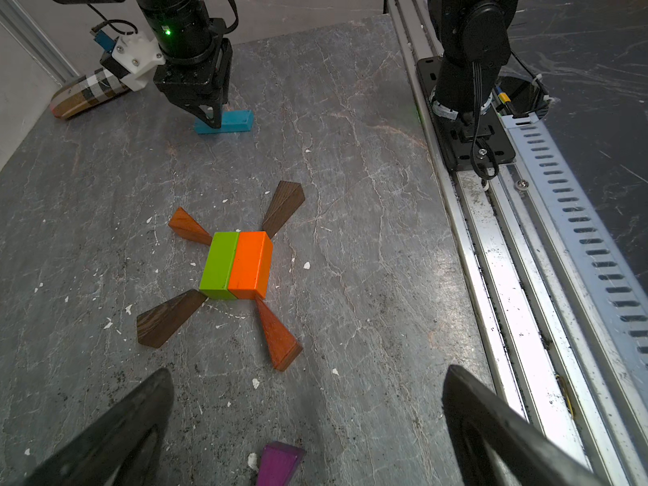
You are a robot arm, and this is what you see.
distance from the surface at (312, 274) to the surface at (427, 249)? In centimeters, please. I get 11.8 cm.
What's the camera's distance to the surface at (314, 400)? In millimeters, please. 233 mm from the camera.
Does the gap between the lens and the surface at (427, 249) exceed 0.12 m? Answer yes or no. yes
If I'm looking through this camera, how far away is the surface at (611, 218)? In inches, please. Roughly 10.6 in from the viewpoint.
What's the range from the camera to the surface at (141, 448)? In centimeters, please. The surface at (141, 448) sits about 8.0 cm away.
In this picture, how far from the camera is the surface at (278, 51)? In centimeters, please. Estimated at 48.8 cm.
